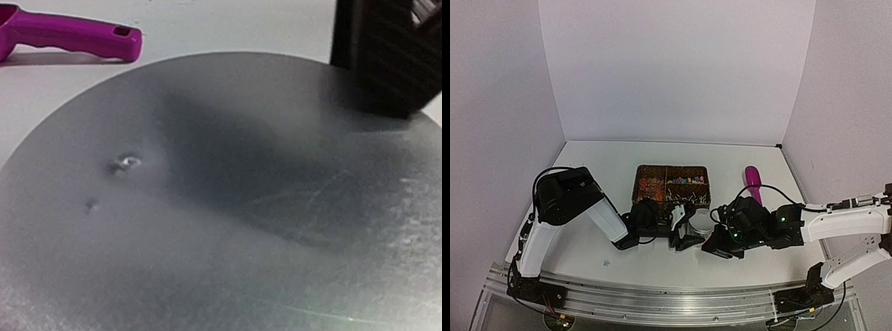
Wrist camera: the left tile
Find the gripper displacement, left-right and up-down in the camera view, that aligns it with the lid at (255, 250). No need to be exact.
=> Go 0 in right and 2 in up.
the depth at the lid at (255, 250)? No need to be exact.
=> The depth is 2 in.
